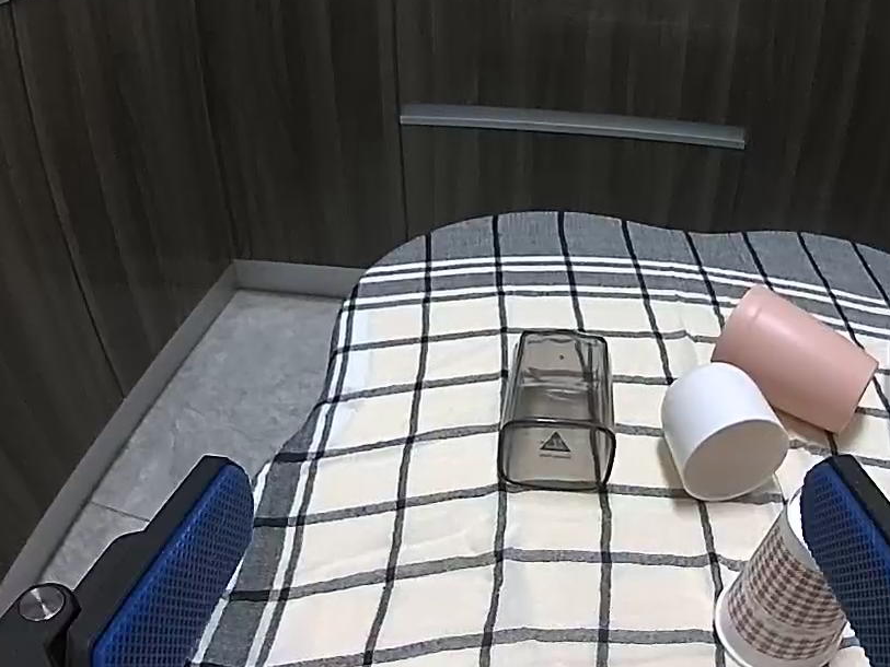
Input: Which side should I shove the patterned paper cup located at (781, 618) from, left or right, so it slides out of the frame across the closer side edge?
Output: Left
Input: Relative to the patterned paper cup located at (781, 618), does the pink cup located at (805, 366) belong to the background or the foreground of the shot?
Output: The background
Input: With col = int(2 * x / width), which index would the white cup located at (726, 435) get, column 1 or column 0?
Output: Column 1
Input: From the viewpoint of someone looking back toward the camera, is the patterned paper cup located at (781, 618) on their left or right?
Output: Left
